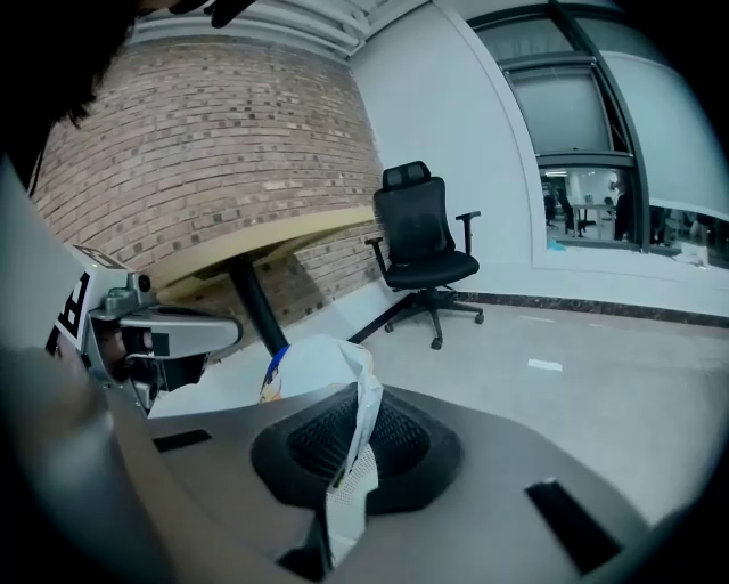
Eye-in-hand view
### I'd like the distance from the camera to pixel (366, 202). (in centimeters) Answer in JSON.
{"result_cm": 121.6}

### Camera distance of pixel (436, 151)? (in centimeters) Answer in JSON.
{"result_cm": 98.4}

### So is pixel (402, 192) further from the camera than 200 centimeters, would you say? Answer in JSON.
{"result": false}

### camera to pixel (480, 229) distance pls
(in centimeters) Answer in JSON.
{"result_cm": 104.3}

